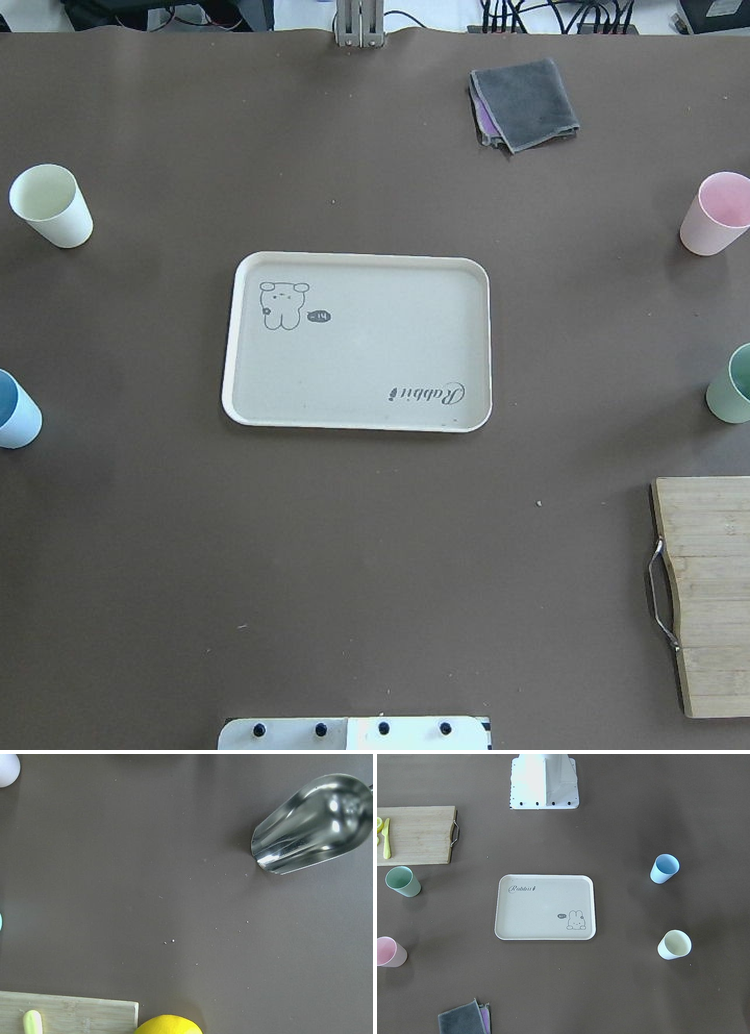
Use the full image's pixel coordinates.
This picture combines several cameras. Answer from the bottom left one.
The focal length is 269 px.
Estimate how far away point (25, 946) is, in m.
0.37
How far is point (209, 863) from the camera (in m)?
0.37
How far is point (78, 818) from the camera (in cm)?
37.6
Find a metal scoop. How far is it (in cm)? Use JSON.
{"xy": [314, 824], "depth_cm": 32.9}
